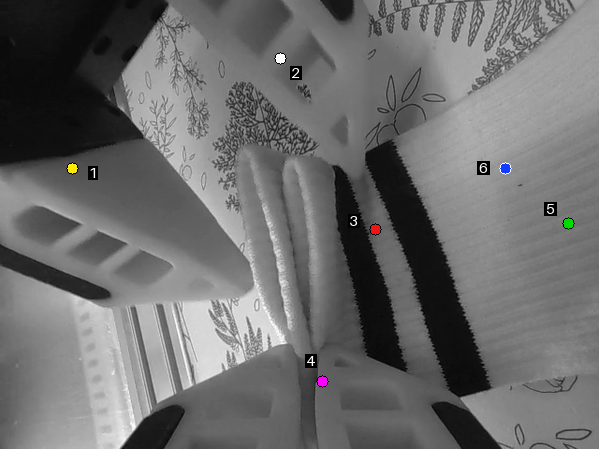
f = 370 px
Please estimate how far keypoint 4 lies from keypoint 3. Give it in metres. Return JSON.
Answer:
{"answer_m": 0.050}
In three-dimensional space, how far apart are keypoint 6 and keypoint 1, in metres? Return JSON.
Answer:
{"answer_m": 0.107}
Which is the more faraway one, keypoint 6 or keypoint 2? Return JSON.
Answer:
{"answer": "keypoint 6"}
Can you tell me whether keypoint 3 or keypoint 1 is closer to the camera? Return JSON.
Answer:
{"answer": "keypoint 1"}
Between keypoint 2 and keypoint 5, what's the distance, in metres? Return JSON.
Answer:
{"answer_m": 0.076}
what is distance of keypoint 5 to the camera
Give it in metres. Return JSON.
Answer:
{"answer_m": 0.085}
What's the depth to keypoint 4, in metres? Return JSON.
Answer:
{"answer_m": 0.071}
